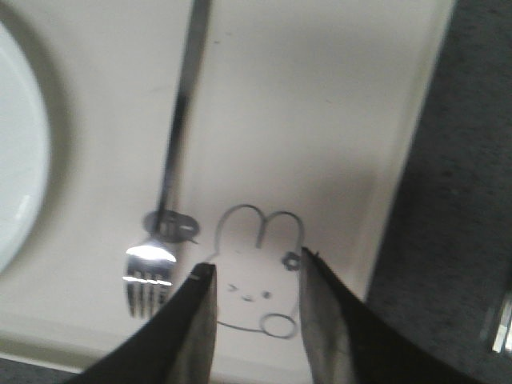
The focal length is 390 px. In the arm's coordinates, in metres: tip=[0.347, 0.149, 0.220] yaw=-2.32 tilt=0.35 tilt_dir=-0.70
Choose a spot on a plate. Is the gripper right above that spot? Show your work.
Plate: pixel (24, 123)
Spot straight below the gripper: (265, 237)
Offset right in the picture ≈ -0.123 m
Offset up in the picture ≈ 0.063 m
Picture right, in the arm's axes = (cos(yaw), sin(yaw)) = (cos(-2.32), sin(-2.32)) = (-0.681, -0.732)
Picture up, in the arm's axes = (-sin(yaw), cos(yaw)) = (0.732, -0.681)
Move = offset right * picture right + offset up * picture up = -0.123 * (-0.681, -0.732) + 0.063 * (0.732, -0.681) = (0.130, 0.047) m
Target = tip + move = (0.347, 0.149) + (0.130, 0.047) = (0.477, 0.196) m
Distance to move = sqrt(0.130^2 + 0.047^2) = 0.138 m
Lined up (within 0.02 m)? 0.138 >= 0.02, so no
